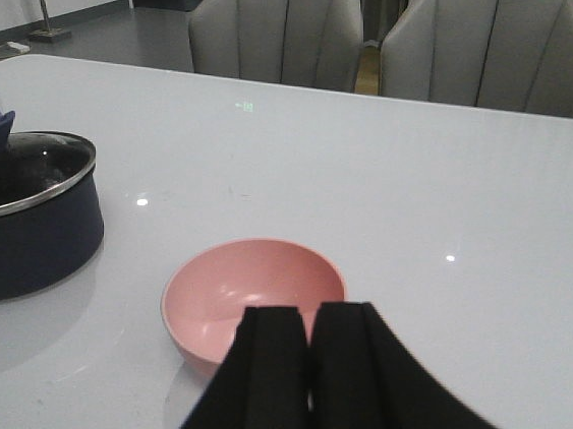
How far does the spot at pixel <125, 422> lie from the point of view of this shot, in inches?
13.5 in
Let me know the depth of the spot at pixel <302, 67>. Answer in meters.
1.307 m
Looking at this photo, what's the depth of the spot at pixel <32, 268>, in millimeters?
426 mm
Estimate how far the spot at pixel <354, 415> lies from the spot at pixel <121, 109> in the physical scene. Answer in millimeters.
809 mm
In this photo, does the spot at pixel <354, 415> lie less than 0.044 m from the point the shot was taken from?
no
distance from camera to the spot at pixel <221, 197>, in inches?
23.0 in
